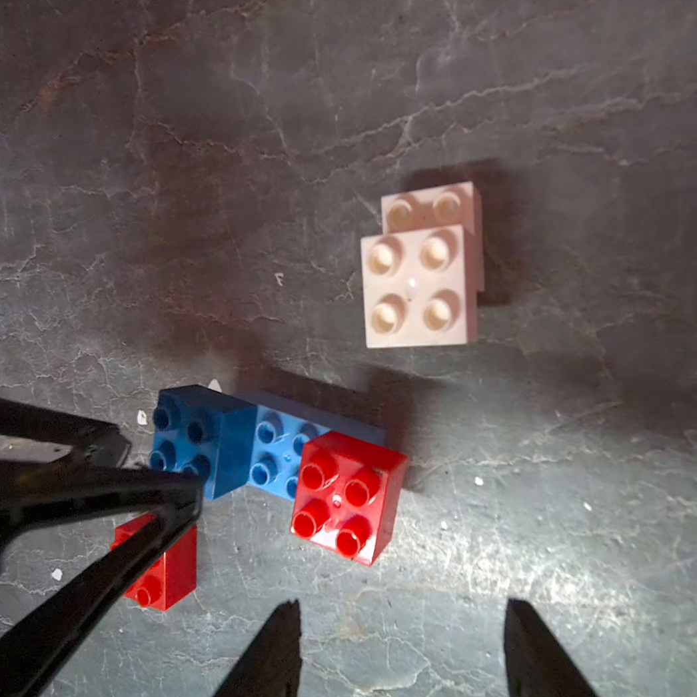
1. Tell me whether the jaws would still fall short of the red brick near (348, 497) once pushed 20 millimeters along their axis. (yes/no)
yes
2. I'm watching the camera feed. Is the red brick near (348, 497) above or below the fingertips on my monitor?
above
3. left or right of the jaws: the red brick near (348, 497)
left
